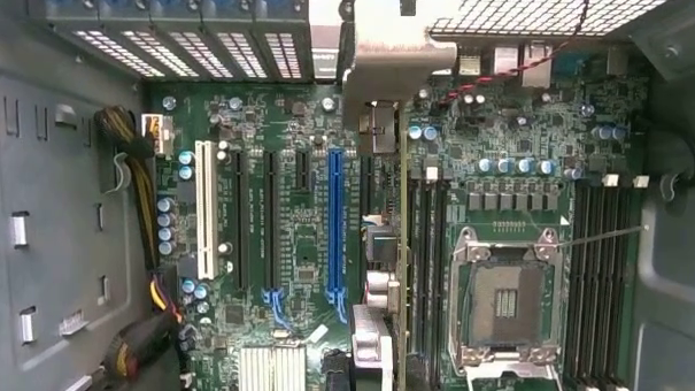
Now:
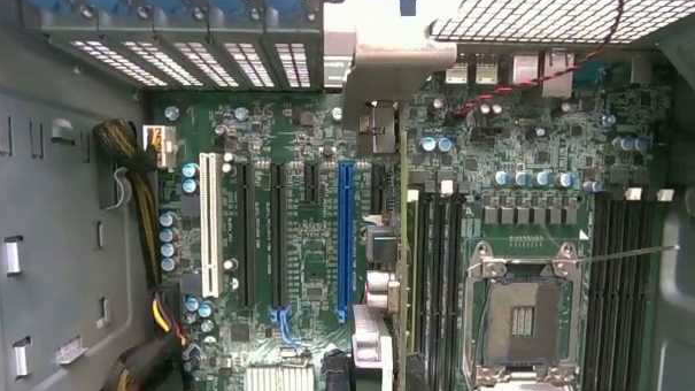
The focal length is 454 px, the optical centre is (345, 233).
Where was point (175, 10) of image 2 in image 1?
[170, 2]
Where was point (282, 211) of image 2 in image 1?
[274, 197]
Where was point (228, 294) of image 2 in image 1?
[223, 278]
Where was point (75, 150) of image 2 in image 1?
[77, 134]
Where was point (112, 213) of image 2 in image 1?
[111, 196]
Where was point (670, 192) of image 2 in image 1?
[645, 178]
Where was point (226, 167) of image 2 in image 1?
[221, 154]
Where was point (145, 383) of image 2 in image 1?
[143, 357]
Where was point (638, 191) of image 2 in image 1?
[615, 177]
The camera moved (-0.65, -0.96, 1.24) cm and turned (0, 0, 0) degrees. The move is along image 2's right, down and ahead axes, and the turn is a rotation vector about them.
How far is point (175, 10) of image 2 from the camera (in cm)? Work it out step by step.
Match in image 1: (170, 2)
Lens distortion: small
With the camera's turn undone = (170, 2) rotated by (0, 0, 0) degrees = (170, 2)
Shift in y = 2 - 10 = -8 px, too small to triangulate
Depth ≈ 16.1 cm
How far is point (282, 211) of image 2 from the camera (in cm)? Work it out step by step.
Match in image 1: (274, 197)
Lens distortion: small
With the camera's turn undone = (274, 197) rotated by (0, 0, 0) degrees = (274, 197)
Shift in y = 197 - 211 = -14 px
Pixels from centre = 197 - 233 = -36 px
Depth = (focal length * move down - pixels from centre * move ahead) / shift = (454 * (-0.96) - (-36) * 1.24) / (-14) = (-435.84 - (-44.64)) / (-14) = -391.2 / (-14) = 27.9 cm
